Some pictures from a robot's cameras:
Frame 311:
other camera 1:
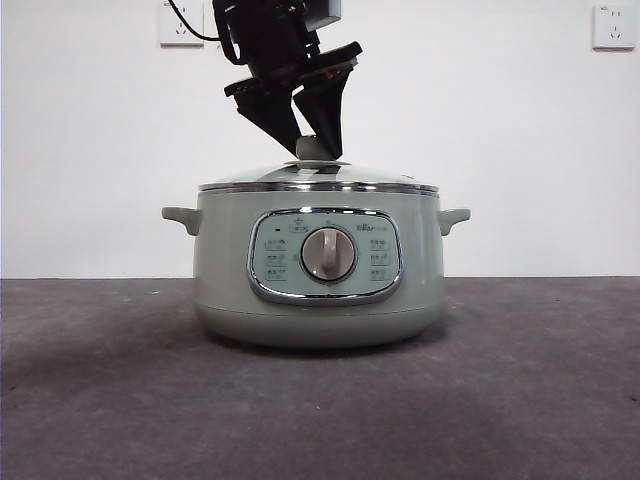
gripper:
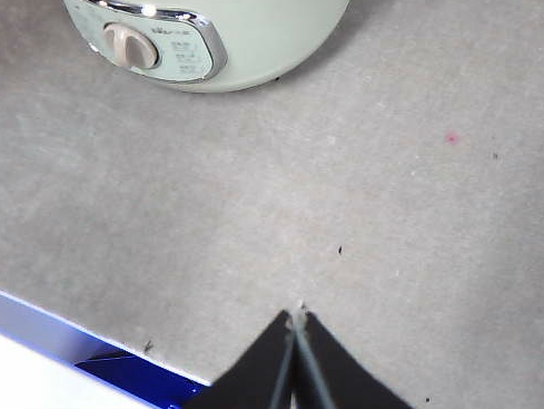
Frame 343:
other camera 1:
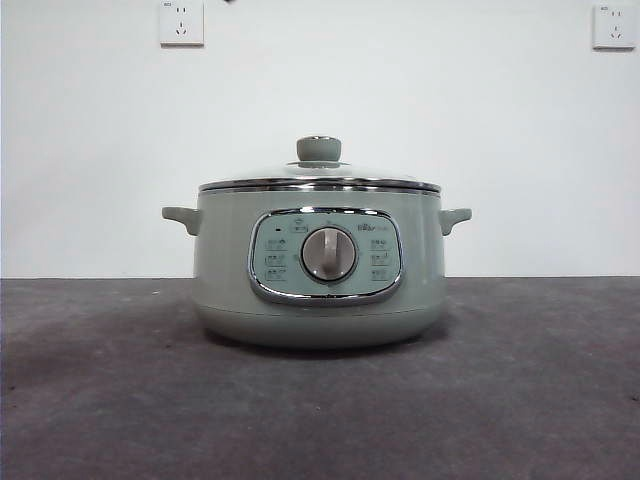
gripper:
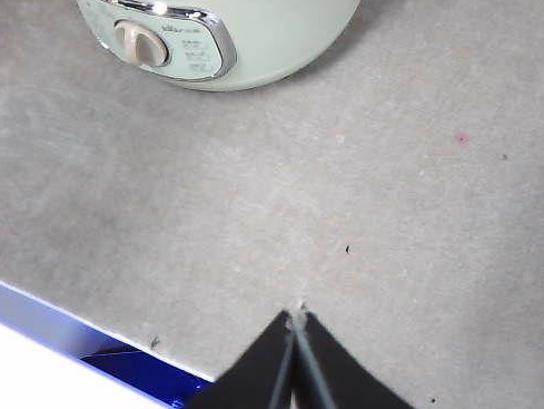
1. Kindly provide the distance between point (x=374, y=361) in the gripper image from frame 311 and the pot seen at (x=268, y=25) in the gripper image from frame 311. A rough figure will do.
About 0.26 m apart.
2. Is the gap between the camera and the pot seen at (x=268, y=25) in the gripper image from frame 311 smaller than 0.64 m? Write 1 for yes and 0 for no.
1
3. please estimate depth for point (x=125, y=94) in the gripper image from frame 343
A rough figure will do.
It's 0.46 m away.
